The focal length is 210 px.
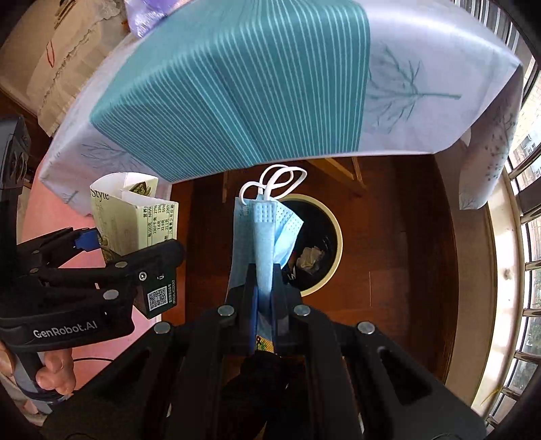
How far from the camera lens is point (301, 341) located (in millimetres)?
68

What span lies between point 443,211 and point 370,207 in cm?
29.4

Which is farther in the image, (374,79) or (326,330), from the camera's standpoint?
(374,79)

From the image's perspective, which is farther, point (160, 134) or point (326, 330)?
point (160, 134)

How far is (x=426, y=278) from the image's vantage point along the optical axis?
20.62 inches

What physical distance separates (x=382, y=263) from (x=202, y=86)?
68.2cm

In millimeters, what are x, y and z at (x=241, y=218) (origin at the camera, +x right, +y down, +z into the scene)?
(-14, 2, 123)

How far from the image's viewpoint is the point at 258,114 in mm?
140

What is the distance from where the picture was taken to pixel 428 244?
0.549 meters

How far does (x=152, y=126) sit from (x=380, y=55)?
173 mm

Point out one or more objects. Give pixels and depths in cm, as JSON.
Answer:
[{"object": "folded light-blue disposable face mask", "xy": [263, 230], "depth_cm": 9.9}]

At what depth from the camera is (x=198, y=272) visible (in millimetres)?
737

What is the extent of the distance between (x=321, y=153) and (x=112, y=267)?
183mm

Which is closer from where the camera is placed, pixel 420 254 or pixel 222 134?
pixel 222 134

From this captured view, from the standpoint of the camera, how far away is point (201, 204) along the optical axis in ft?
2.650

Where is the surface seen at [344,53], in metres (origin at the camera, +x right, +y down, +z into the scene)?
(0.046, -0.093, 0.088)

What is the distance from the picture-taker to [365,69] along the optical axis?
9.6 cm

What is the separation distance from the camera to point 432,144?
0.483 ft
